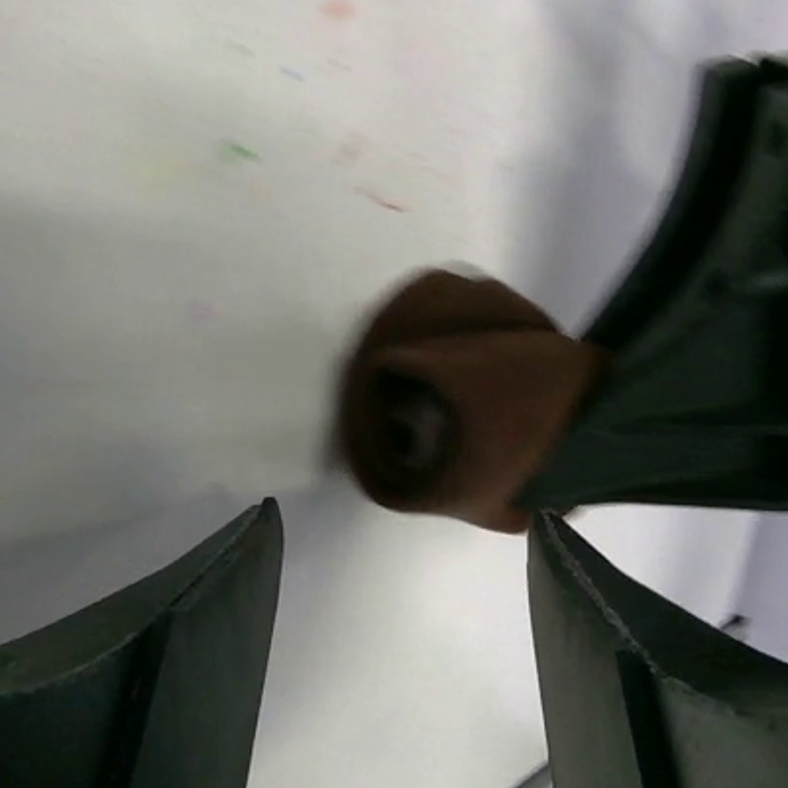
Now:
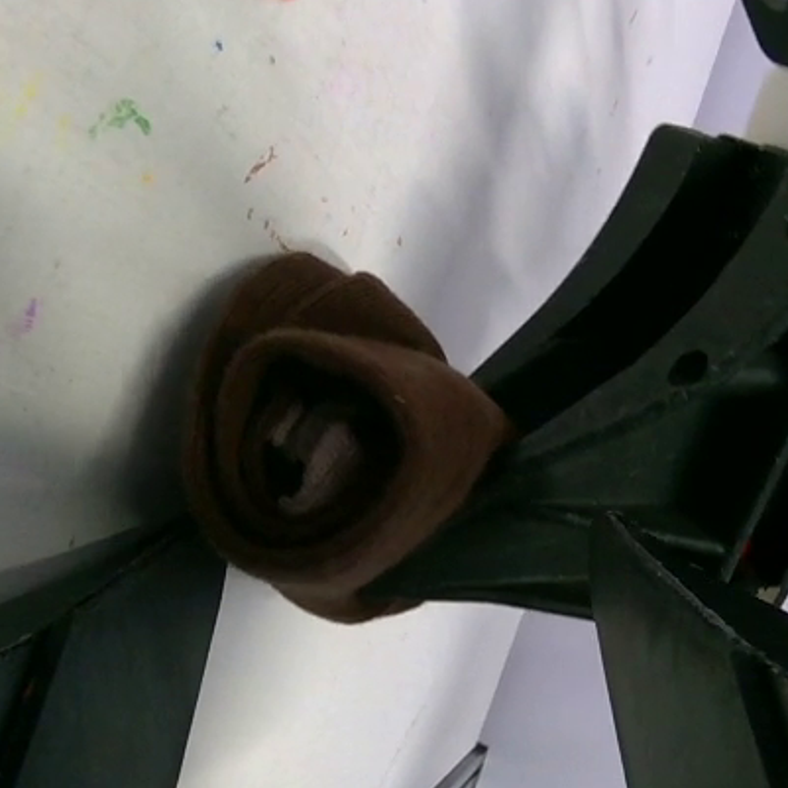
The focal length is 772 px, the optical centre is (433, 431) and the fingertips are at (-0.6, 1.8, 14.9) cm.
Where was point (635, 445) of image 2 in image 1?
[702, 356]
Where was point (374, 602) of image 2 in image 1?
[524, 515]
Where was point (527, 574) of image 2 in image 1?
[654, 476]
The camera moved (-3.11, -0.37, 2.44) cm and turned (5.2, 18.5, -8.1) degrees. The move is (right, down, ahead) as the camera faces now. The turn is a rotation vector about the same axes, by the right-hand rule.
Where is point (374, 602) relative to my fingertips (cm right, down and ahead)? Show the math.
Match in image 1: (524, 515)
Lens distortion: small
Without the rotation = (524, 515) rotated by (-5.2, -18.5, 8.1) degrees = (254, 584)
Shift in x = 254 - 374 = -120 px
Pixels from centre = 254 - 433 = -179 px
Depth = (focal length × move right - pixels from centre × move ahead) / shift = (772 × (-3.11) - (-179) × 2.44) / (-120) = (-2400.92 - (-436.76)) / (-120) = -1964.16 / (-120) = 16.4 cm
Right of the camera = (x - centre x) × depth / focal length = (374 - 433) × 16.4 / 772 = -1.3 cm
Down from the camera = (y - centre y) × depth / focal length = (602 - 431) × 16.4 / 772 = 3.6 cm
Offset = (right, down, depth) - fingertips = (-1.3, 3.6, 16.4) - (-0.6, 1.8, 14.9) = (-0.7, 1.8, 1.5) cm
Is that point where the fingertips would close? no
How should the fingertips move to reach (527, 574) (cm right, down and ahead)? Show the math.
Match in image 1: (654, 476)
Lens distortion: small
Without the rotation = (654, 476) rotated by (-5.2, -18.5, 8.1) degrees = (387, 557)
Shift in x = 387 - 527 = -140 px
Pixels from centre = 387 - 433 = -46 px
Depth = (focal length × move right - pixels from centre × move ahead) / shift = (772 × (-3.11) - (-46) × 2.44) / (-140) = (-2400.92 - (-112.24)) / (-140) = -2288.68 / (-140) = 16.3 cm
Right of the camera = (x - centre x) × depth / focal length = (527 - 433) × 16.3 / 772 = 2.0 cm
Down from the camera = (y - centre y) × depth / focal length = (574 - 431) × 16.3 / 772 = 3.0 cm
Offset = (right, down, depth) - fingertips = (2.0, 3.0, 16.3) - (-0.6, 1.8, 14.9) = (2.6, 1.2, 1.4) cm
Is that point where the fingertips would close? no
